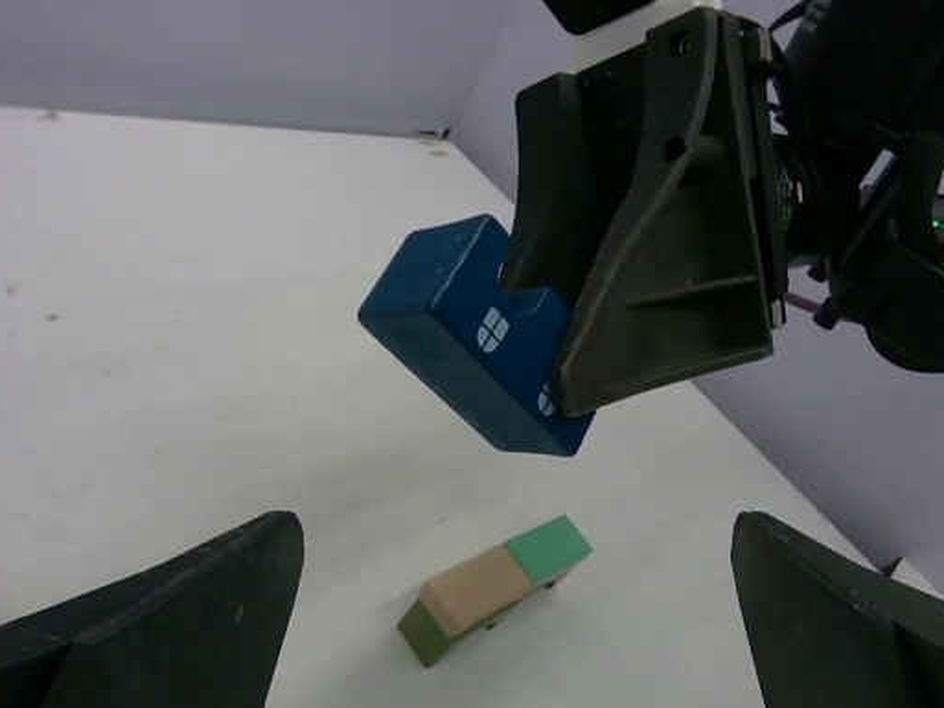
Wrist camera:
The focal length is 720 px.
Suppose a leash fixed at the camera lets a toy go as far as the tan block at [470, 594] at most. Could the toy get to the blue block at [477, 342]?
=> yes
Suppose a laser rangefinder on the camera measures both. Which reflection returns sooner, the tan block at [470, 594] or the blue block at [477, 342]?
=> the blue block
